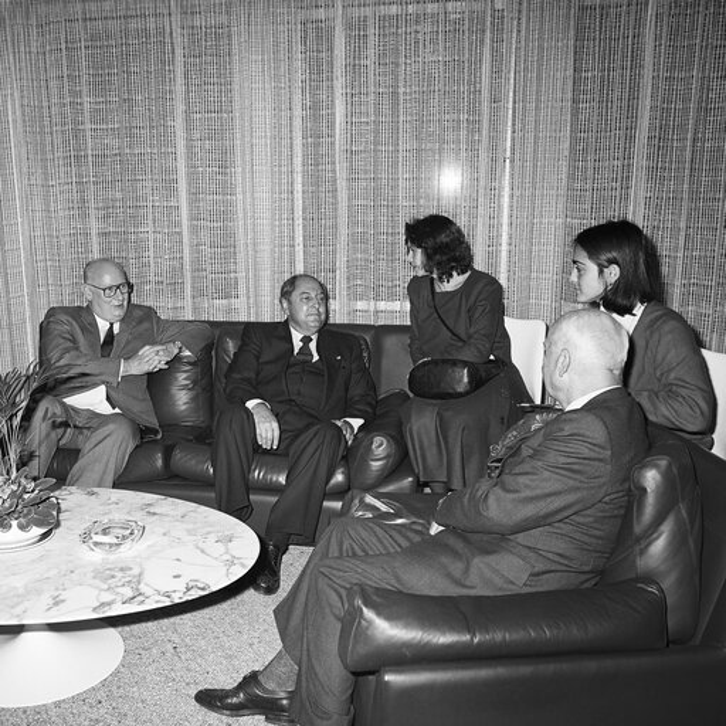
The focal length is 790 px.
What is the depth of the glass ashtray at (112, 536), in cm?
226.6
